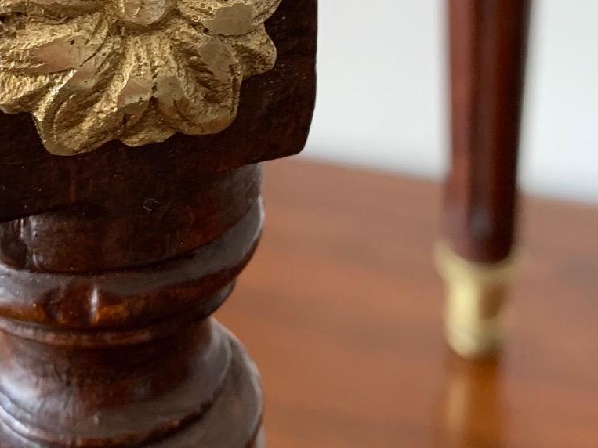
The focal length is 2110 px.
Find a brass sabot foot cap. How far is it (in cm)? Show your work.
Location: (474, 301)
Endpoints: (467, 258), (482, 356)
Size in pixels = √((482 - 467)² + (356 - 258)²) = 99 px
True size ≈ 2.2 cm
Depth = focal length · true size / size in pixels = 2110 · 2.2 / 99 = 46.9 cm
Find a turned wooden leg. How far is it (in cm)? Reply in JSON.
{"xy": [487, 83], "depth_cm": 44.3}
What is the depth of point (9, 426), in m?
0.287
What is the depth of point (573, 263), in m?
0.504
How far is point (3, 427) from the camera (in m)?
0.287
